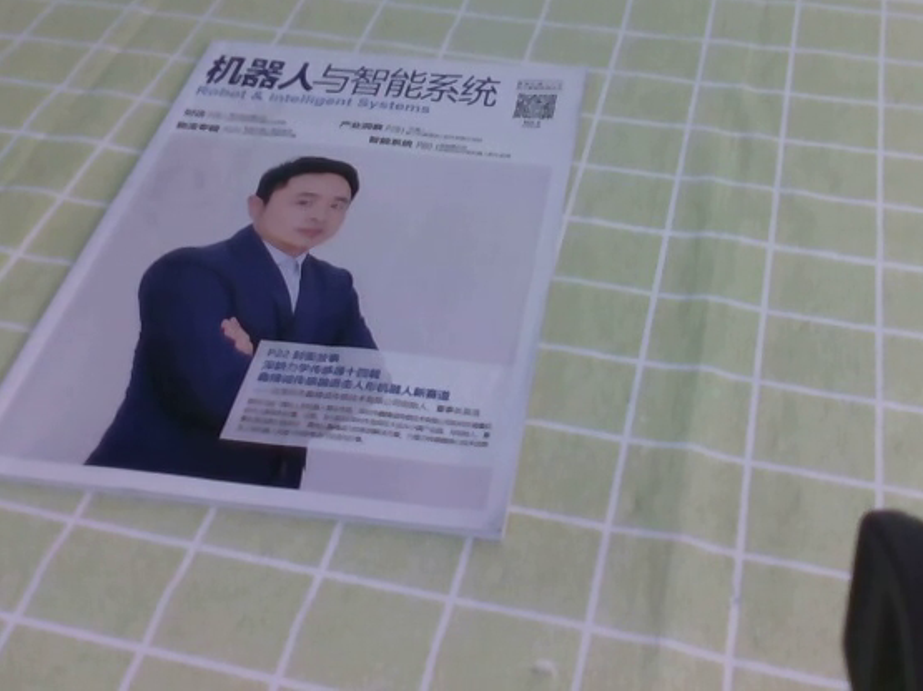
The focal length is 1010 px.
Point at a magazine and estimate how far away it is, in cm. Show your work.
Location: (293, 321)
Opposite edges: (86, 247), (544, 305)
Apparent size = sqrt((544 - 86)^2 + (305 - 247)^2) = 462 px
Real size: about 21.3 cm
Depth = focal length * real size / apparent size = 1010 * 21.3 / 462 = 46.6 cm
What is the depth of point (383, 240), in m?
0.47
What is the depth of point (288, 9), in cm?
59.4
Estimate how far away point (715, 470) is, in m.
0.38
